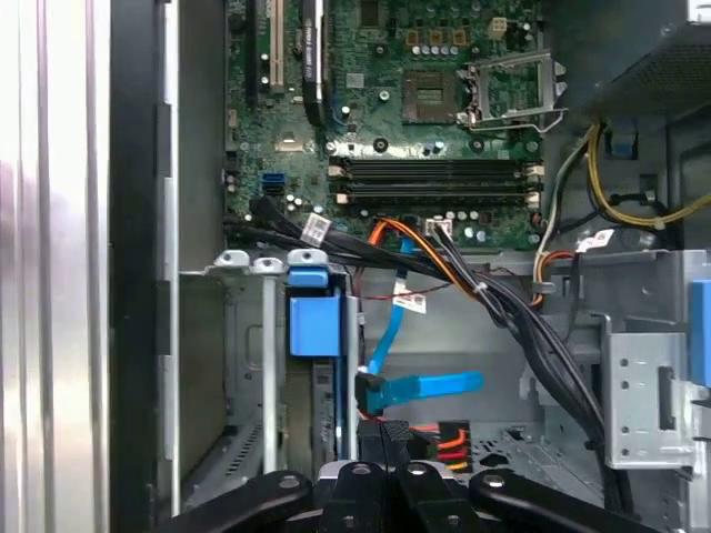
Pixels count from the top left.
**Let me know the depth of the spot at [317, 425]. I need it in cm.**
20.5 centimetres

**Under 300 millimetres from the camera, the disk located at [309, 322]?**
yep

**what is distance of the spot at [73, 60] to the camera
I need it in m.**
0.364 metres

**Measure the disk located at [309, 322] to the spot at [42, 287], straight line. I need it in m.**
0.288 metres

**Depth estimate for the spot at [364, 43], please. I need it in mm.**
348 millimetres

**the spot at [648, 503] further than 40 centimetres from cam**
nope

